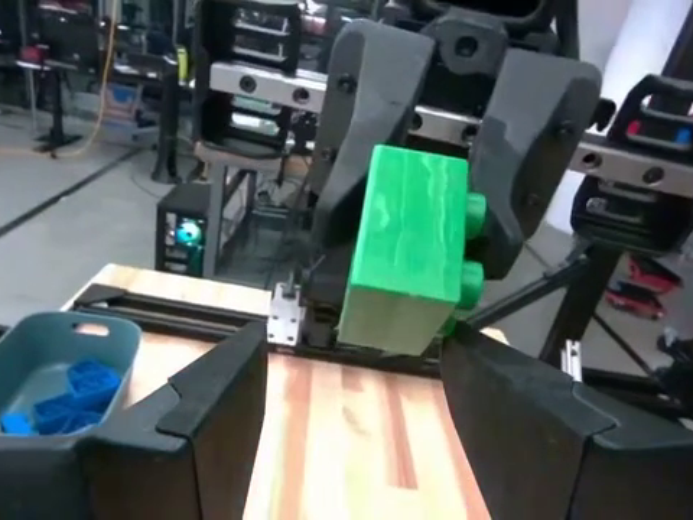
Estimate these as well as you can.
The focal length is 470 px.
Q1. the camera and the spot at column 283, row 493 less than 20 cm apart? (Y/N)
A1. N

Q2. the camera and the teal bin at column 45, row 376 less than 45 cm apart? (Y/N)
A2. N

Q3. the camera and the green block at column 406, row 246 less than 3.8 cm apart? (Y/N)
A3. N

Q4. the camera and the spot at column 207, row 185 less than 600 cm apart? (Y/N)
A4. Y

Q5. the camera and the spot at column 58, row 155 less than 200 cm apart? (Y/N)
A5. N

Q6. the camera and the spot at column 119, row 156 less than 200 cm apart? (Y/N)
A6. N

